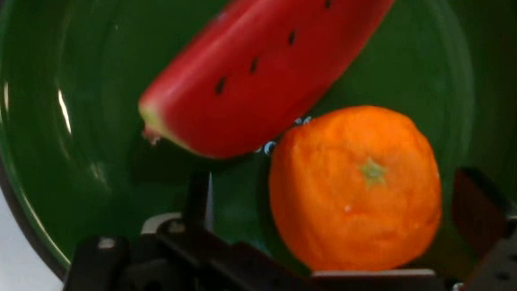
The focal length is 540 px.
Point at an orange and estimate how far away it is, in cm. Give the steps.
Position in the image: (356, 185)
Endpoints: (269, 188), (440, 188)
Size in the image = 440 - 269 = 171 px
Physical size ~ 6.1 cm
Distance = focal length * physical size / size in the image = 540 * 6.1 / 171 = 19.3 cm
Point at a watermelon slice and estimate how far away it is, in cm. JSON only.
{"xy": [262, 62], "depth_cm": 17.6}
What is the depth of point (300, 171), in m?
0.187
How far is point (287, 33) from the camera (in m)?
0.178
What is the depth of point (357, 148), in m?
0.185
